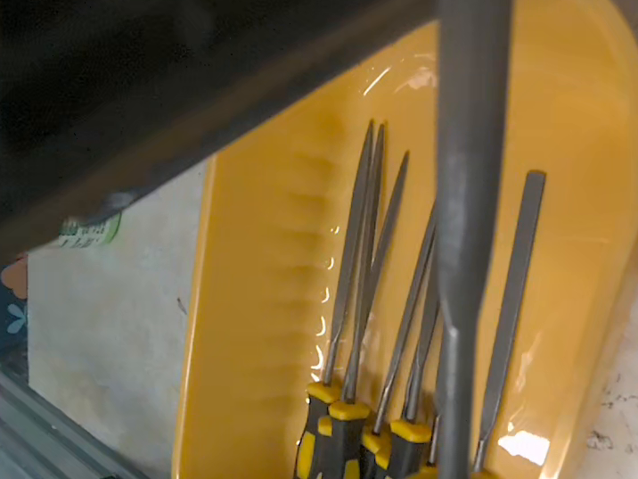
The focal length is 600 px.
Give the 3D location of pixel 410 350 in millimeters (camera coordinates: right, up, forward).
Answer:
(40, -45, 251)

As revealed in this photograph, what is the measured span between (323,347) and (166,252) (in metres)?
0.137

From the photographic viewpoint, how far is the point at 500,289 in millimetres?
223

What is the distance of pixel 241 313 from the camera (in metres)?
0.258

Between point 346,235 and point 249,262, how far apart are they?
46 mm

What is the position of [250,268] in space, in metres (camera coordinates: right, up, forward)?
(-0.026, -0.013, 0.256)

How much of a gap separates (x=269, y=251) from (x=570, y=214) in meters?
0.123

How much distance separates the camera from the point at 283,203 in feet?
0.854

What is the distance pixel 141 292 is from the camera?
1.307 ft

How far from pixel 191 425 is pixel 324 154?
12.1 centimetres

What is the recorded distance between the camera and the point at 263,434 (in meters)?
0.278

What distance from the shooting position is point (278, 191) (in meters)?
0.257

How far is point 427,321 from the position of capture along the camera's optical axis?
0.795ft

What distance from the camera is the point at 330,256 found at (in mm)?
280

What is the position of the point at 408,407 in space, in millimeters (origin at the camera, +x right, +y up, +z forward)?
(39, -67, 245)

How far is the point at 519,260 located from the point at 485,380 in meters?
0.047

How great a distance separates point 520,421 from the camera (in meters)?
0.216

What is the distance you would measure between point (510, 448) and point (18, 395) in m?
0.438
